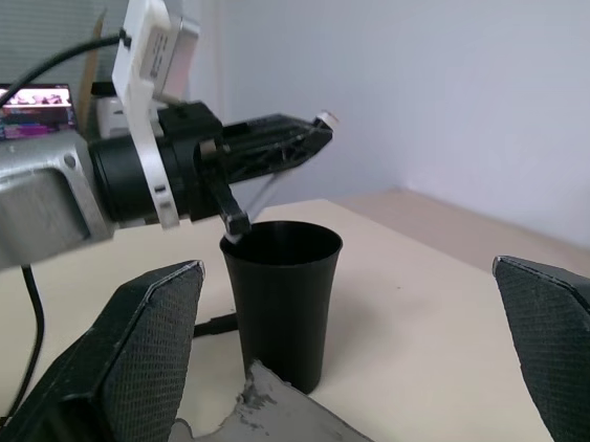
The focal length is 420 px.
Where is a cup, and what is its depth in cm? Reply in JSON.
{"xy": [272, 309], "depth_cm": 25.9}
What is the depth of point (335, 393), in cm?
31.0
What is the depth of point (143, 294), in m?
0.072
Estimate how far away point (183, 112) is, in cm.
22.1
